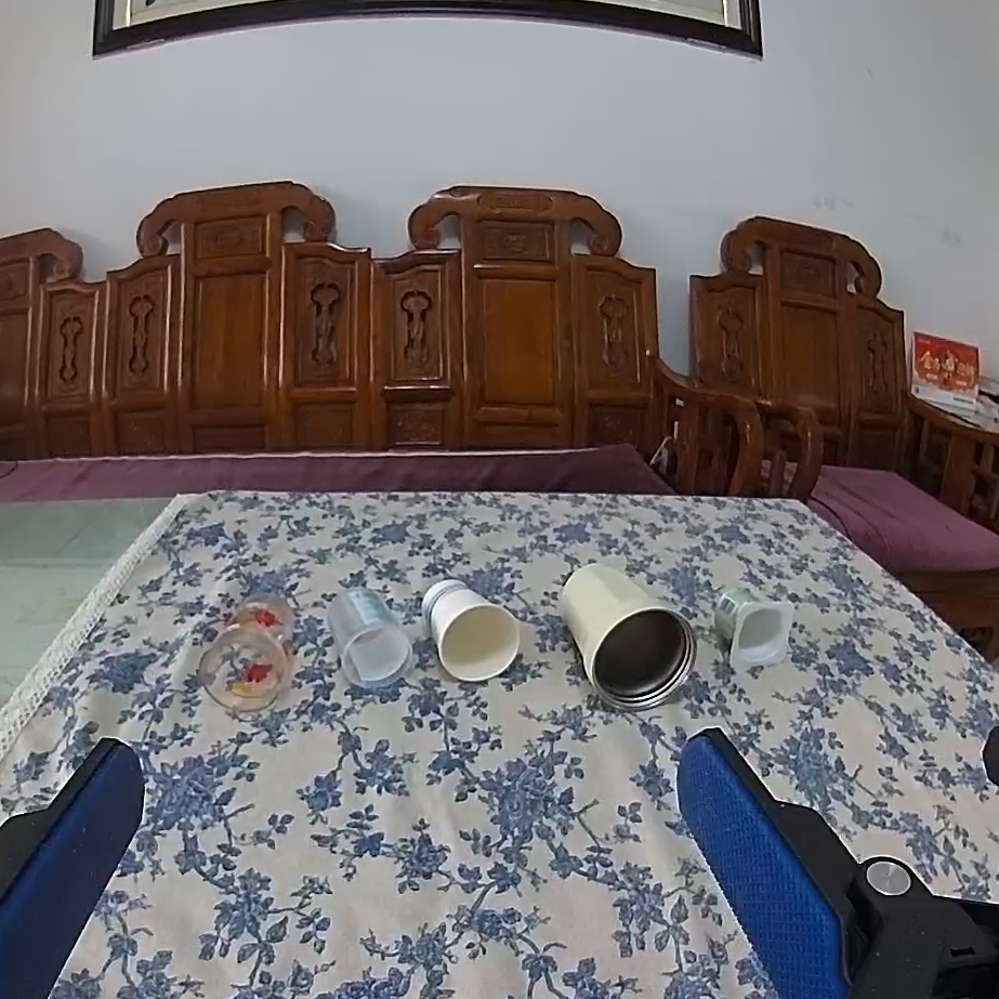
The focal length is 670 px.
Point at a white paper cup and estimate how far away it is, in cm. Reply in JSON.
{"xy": [471, 628], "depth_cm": 54.9}
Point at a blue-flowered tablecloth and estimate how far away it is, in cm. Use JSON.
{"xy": [413, 858], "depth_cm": 38.4}
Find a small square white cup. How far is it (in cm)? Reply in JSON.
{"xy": [754, 628], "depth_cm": 55.8}
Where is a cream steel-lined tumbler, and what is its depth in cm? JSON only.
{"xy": [626, 636], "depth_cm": 53.7}
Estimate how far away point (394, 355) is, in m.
1.570
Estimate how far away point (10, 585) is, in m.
0.718
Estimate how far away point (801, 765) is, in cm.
43.8
